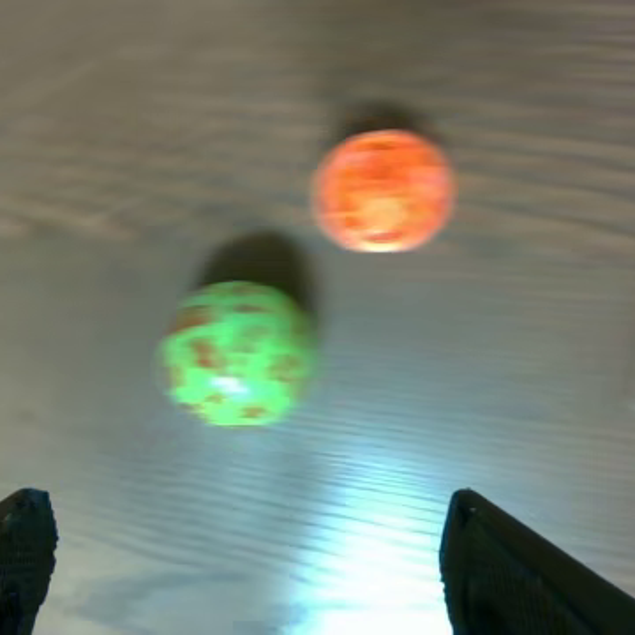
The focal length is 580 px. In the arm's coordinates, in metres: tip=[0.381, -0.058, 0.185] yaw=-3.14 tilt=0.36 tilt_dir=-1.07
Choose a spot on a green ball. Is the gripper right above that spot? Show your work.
Green ball: at (239, 350)
Going straight down, the gripper lands at: (297, 349)
Gap right in the image ~ -0.022 m
Gap up in the image ~ 0.002 m
Image right, in the arm's axes = (cos(yaw), sin(yaw)) = (cos(-3.14), sin(-3.14)) = (-1.000, -0.002)
Image up, in the arm's axes = (-sin(yaw), cos(yaw)) = (0.002, -1.000)
Move = gap right * image right + gap up * image up = -0.022 * (-1.000, -0.002) + 0.002 * (0.002, -1.000) = (0.022, -0.002) m
Goal = tip + move = (0.381, -0.058) + (0.022, -0.002) = (0.403, -0.060) m
Distance to move = sqrt(0.022**2 + (-0.002)**2) = 0.022 m
Lined up (within 0.02 m)? 0.022 >= 0.02, so no
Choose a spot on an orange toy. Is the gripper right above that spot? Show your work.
Orange toy: at (383, 179)
Going straight down, the gripper lands at: (297, 349)
Gap right in the image ~ 0.033 m
Gap up in the image ~ 0.072 m
Image right, in the arm's axes = (cos(yaw), sin(yaw)) = (cos(-3.14), sin(-3.14)) = (-1.000, -0.002)
Image up, in the arm's axes = (-sin(yaw), cos(yaw)) = (0.002, -1.000)
Move = gap right * image right + gap up * image up = 0.033 * (-1.000, -0.002) + 0.072 * (0.002, -1.000) = (-0.033, -0.072) m
Goal = tip + move = (0.381, -0.058) + (-0.033, -0.072) = (0.348, -0.130) m
Distance to move = sqrt((-0.033)**2 + (-0.072)**2) = 0.079 m
Lined up (within 0.02 m)? 0.079 >= 0.02, so no
